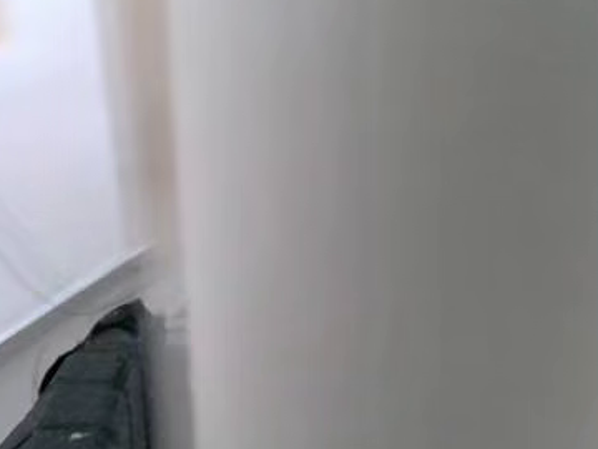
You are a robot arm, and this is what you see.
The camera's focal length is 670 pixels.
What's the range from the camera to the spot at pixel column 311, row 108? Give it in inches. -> 1.8
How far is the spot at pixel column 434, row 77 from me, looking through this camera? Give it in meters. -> 0.047
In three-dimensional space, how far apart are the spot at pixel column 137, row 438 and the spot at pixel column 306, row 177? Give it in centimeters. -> 4.3
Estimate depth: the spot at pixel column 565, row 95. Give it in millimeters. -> 47
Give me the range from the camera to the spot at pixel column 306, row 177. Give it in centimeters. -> 4.9
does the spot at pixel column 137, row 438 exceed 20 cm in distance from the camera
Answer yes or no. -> no
